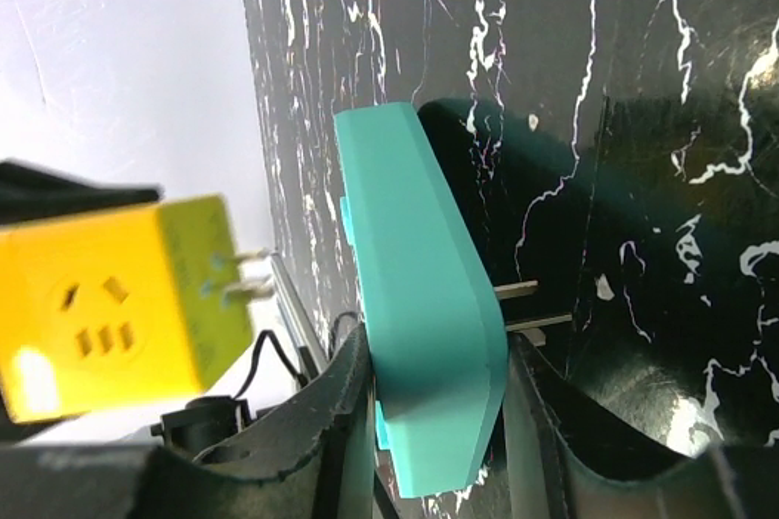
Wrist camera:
What's the grasp width for the teal socket block near [435, 324]? I need it in cm. Just the number.
Answer: 3.0
Estimate depth: the teal socket block near [435, 324]. I need it in cm. Just the number.
Answer: 12.7
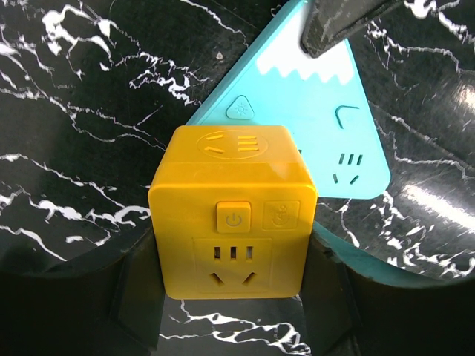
What's the grasp width for the yellow adapter? I need it in cm. Just the number.
Answer: 5.7
Estimate depth: the yellow adapter. I need it in cm. Just the number.
Answer: 9.7
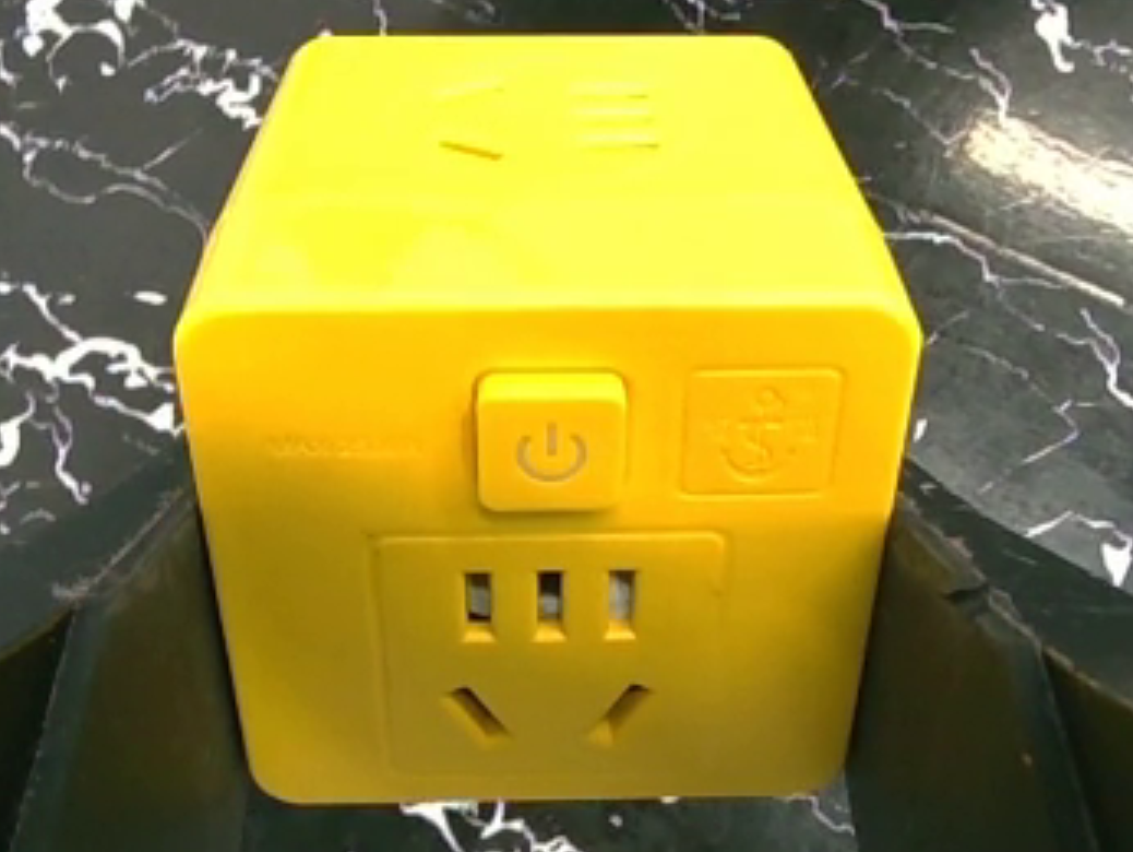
Estimate depth: the yellow adapter. I need it in cm. Just the number.
Answer: 9.7
